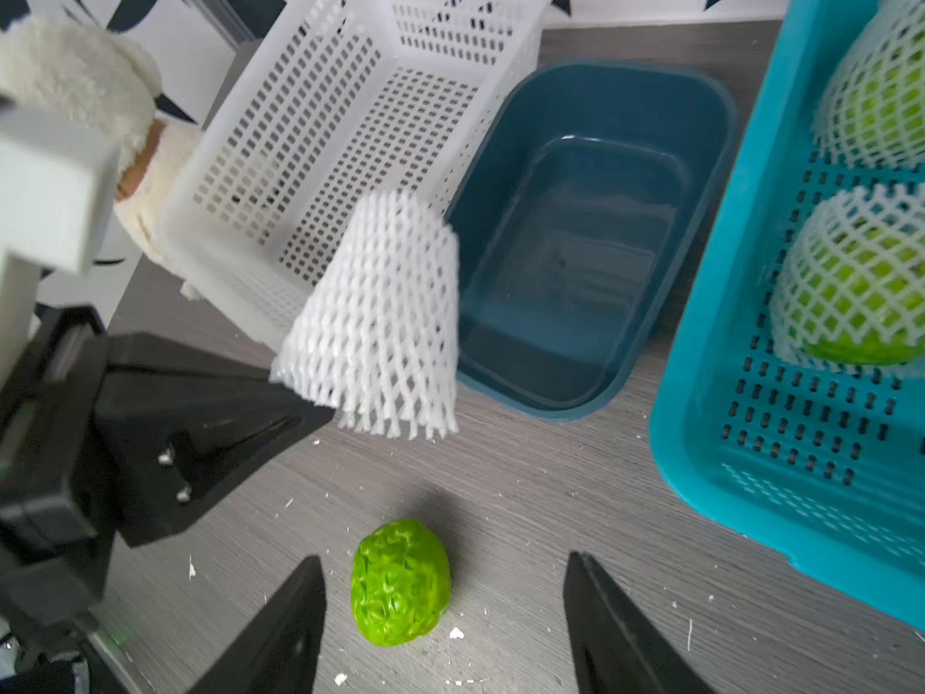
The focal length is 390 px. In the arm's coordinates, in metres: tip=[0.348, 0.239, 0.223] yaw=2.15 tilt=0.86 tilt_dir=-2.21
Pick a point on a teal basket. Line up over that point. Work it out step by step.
Teal basket: at (868, 473)
Going straight down, the gripper lands at: (564, 519)
Error right in the image: about 0.173 m
Error up in the image: about 0.028 m
Image right, in the arm's axes = (cos(yaw), sin(yaw)) = (cos(2.15), sin(2.15)) = (-0.547, 0.837)
Image up, in the arm's axes = (-sin(yaw), cos(yaw)) = (-0.837, -0.547)
Move = error right * image right + error up * image up = 0.173 * (-0.547, 0.837) + 0.028 * (-0.837, -0.547) = (-0.118, 0.129) m
Goal = tip + move = (0.348, 0.239) + (-0.118, 0.129) = (0.230, 0.368) m
Length of the move = sqrt((-0.118)^2 + 0.129^2) = 0.175 m
Already lined up (within 0.02 m)? 0.175 >= 0.02, so no
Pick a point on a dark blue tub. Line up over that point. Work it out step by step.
Dark blue tub: at (587, 191)
Going straight down, the gripper lands at: (564, 519)
Error right in the image: about 0.041 m
Error up in the image: about 0.243 m
Image right, in the arm's axes = (cos(yaw), sin(yaw)) = (cos(2.15), sin(2.15)) = (-0.547, 0.837)
Image up, in the arm's axes = (-sin(yaw), cos(yaw)) = (-0.837, -0.547)
Move = error right * image right + error up * image up = 0.041 * (-0.547, 0.837) + 0.243 * (-0.837, -0.547) = (-0.226, -0.099) m
Goal = tip + move = (0.348, 0.239) + (-0.226, -0.099) = (0.122, 0.140) m
Length of the move = sqrt((-0.226)^2 + (-0.099)^2) = 0.247 m
Already lined up (within 0.02 m)? 0.247 >= 0.02, so no
